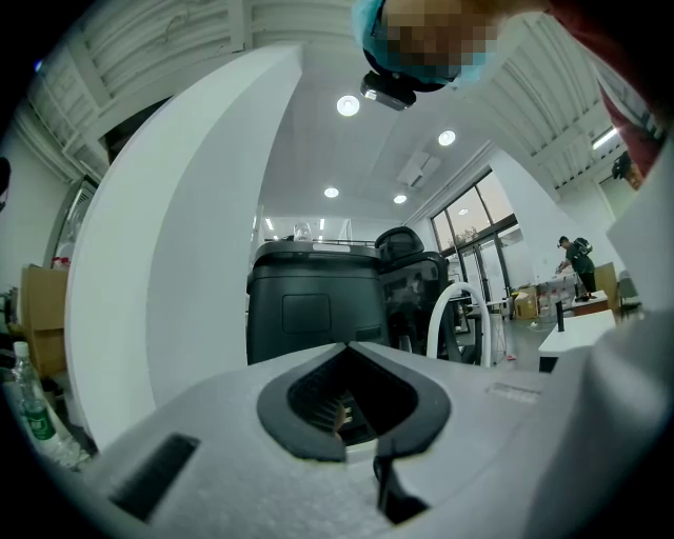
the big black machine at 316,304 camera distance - 0.525 m.
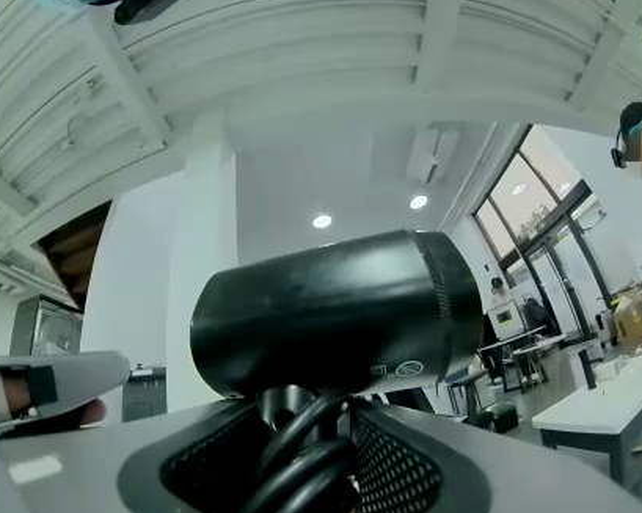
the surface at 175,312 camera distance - 0.780 m.
